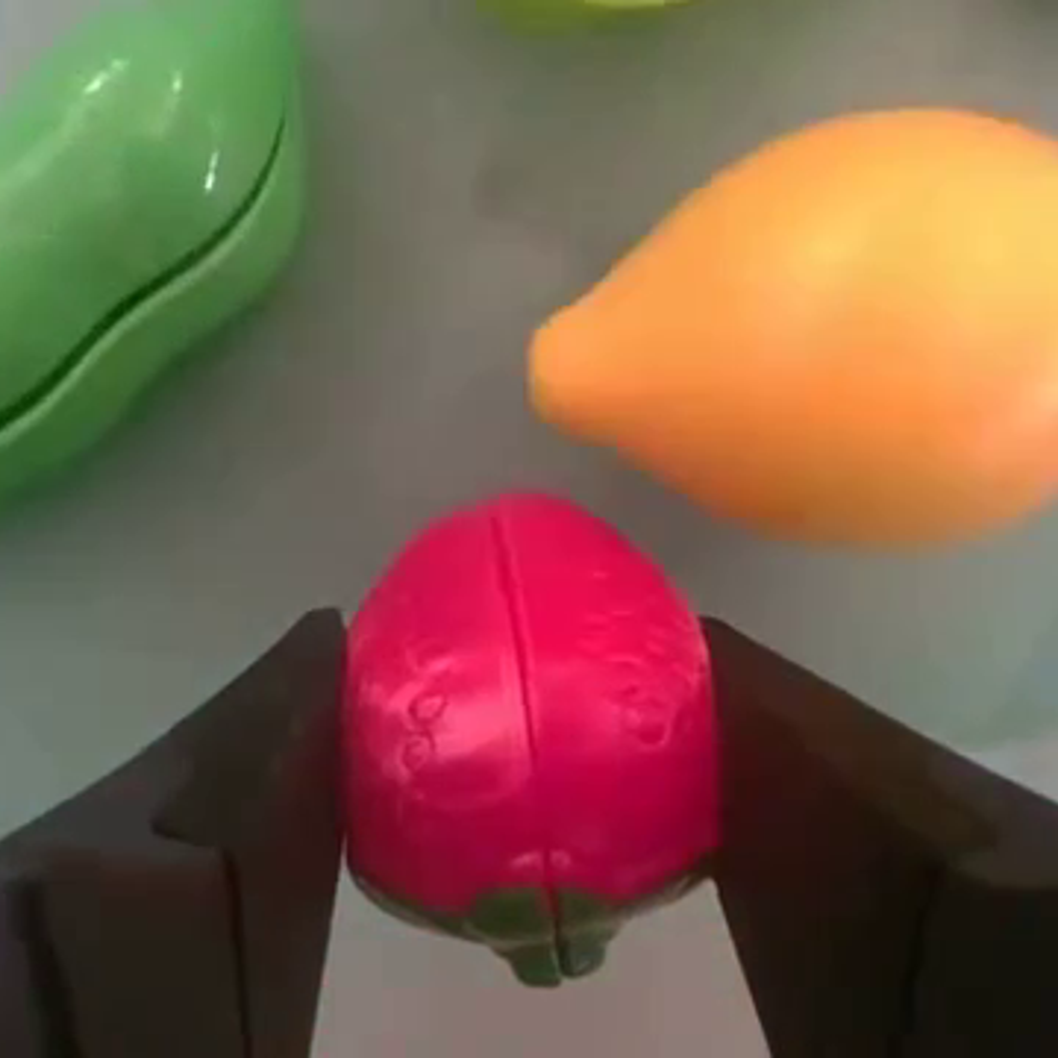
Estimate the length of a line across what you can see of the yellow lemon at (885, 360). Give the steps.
Physical span ≈ 4.4 cm
Edge pixels: (719, 170), (1021, 516)
Span in the image = √((1021 − 719)² + (516 − 170)²) = 459 px
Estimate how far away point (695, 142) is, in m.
0.12
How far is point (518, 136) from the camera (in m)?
0.12
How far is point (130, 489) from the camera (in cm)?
12.0
